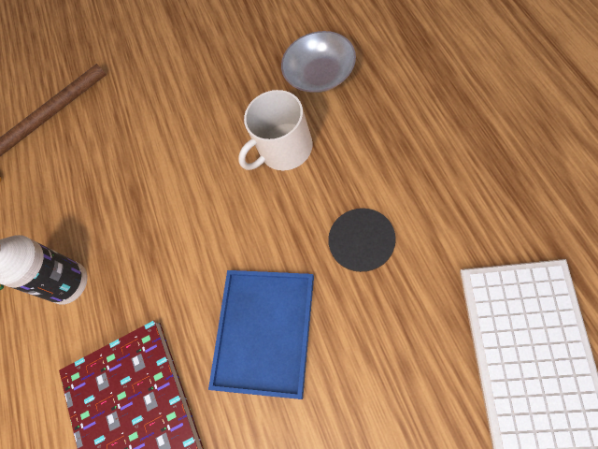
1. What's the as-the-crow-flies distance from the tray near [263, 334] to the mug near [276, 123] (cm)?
Roughly 33.4 cm in a straight line.
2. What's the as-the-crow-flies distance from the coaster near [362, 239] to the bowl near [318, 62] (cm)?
Roughly 33.0 cm in a straight line.
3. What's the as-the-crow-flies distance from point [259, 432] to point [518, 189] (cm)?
Roughly 47.9 cm in a straight line.
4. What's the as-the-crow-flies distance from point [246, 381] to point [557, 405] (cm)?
Roughly 37.6 cm in a straight line.
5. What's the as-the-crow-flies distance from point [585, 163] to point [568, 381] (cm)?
Roughly 30.0 cm in a straight line.
